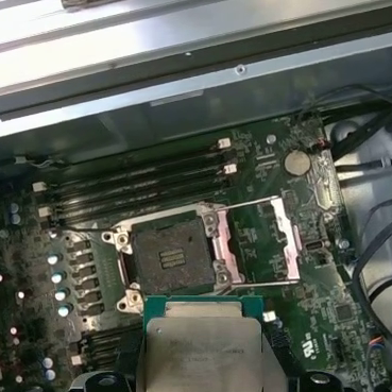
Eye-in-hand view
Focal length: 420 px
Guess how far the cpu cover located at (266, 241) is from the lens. 33.7 centimetres
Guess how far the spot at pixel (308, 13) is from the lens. 36.8 centimetres
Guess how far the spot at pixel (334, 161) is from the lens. 35.3 centimetres
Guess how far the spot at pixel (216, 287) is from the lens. 33.1 centimetres
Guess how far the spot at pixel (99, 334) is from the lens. 32.9 centimetres
